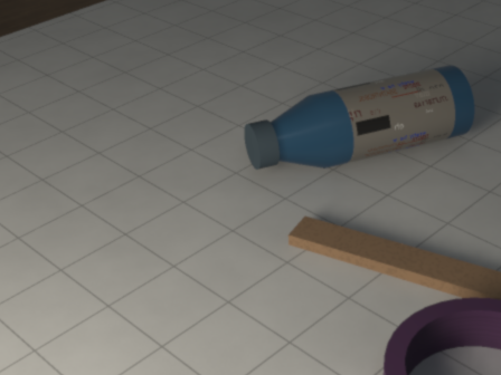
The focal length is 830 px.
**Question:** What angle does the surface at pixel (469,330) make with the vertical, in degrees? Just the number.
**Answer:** 0

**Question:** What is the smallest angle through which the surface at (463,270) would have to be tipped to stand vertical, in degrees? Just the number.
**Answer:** 90

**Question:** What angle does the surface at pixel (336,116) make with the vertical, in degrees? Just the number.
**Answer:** 48

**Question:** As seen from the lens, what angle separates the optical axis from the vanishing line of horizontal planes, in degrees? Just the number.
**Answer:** 33

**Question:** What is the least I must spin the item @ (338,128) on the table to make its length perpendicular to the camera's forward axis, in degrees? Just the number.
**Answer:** 20

